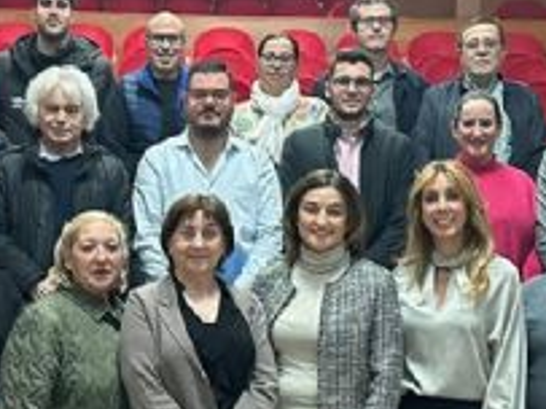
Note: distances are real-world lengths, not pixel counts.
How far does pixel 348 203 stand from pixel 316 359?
351 millimetres

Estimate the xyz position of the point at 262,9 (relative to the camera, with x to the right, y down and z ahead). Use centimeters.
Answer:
(-7, -121, 834)

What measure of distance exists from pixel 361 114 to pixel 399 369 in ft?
3.09

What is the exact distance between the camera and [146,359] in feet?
9.11

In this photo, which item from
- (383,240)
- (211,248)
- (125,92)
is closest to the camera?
(211,248)

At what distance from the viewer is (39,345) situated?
2.73 m

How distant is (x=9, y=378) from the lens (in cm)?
273

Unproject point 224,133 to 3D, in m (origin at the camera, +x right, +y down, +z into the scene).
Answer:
(-0.13, -0.19, 3.51)

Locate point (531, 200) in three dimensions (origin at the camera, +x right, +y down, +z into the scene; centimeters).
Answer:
(68, -1, 362)

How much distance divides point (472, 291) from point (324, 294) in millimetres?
316

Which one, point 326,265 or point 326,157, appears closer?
point 326,265

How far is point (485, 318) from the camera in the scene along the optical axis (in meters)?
2.94

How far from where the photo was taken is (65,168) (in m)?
3.33

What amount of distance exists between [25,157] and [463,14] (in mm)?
6427

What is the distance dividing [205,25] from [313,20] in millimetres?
623

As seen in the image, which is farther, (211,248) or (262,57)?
(262,57)

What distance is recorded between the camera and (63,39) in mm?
4213

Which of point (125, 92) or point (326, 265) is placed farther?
point (125, 92)

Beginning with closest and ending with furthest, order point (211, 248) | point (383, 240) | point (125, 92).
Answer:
1. point (211, 248)
2. point (383, 240)
3. point (125, 92)

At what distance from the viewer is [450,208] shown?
296cm

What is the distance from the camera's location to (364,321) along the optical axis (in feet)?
9.46

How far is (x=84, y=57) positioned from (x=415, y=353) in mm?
1730

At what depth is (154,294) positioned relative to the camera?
9.33 ft
